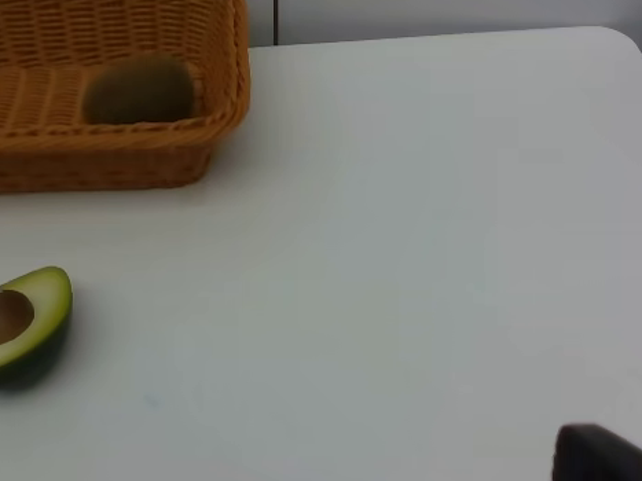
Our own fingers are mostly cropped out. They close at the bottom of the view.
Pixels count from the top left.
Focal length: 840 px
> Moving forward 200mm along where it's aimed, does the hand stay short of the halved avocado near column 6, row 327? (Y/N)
Y.
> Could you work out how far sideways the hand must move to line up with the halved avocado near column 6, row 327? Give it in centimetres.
Approximately 10.1cm left.
